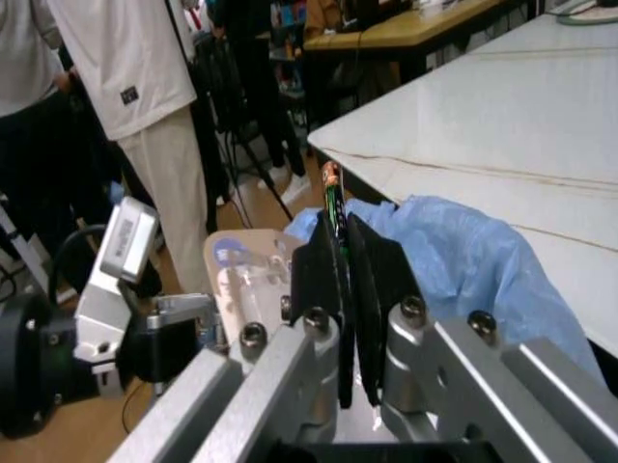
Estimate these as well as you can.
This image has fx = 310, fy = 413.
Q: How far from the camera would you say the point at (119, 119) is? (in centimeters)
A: About 95.0 cm.
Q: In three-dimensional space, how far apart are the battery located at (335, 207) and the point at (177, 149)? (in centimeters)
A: About 98.9 cm.
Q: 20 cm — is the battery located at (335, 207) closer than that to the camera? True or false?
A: True.
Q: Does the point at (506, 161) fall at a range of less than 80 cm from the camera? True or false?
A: True.
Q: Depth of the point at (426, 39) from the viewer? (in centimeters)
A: About 113.7 cm.
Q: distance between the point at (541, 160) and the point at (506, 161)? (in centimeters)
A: About 3.2 cm.
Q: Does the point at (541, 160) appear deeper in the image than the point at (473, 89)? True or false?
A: False.
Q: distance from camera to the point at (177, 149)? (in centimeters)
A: About 101.0 cm.
